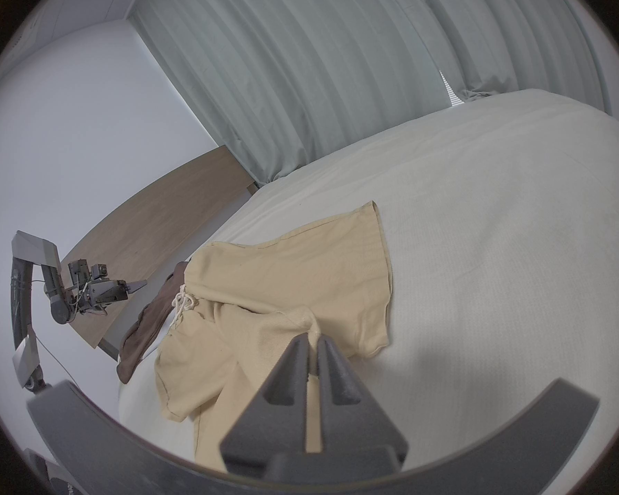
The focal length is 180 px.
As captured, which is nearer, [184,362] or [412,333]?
[412,333]

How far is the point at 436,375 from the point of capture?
8.5 centimetres

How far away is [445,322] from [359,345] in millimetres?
66

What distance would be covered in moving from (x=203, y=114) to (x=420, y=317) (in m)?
1.653

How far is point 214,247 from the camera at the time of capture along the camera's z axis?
1.408 feet

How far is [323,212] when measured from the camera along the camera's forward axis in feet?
1.229

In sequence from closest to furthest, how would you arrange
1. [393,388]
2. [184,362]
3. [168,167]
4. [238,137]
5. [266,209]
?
[393,388], [184,362], [266,209], [168,167], [238,137]

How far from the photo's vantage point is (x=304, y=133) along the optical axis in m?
1.020

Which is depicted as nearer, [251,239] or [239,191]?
[251,239]

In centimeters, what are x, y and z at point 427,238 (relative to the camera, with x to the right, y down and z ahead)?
(12.7, -0.9, 17.1)

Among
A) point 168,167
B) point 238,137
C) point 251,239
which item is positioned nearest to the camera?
point 251,239

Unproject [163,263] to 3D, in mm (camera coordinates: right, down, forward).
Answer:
(-782, 90, 798)

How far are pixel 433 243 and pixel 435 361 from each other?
0.116 meters

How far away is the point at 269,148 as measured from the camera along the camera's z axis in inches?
45.50

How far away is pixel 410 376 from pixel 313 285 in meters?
0.122

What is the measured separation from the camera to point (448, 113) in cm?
51.4

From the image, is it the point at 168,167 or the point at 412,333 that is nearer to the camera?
the point at 412,333

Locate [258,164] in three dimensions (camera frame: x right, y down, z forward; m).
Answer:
(-0.400, -0.642, 1.281)

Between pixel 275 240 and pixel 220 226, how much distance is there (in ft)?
2.970

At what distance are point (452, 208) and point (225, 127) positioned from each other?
4.969ft

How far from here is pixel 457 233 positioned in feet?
0.495

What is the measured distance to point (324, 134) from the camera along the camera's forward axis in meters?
0.981

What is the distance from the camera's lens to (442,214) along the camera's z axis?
0.595 feet
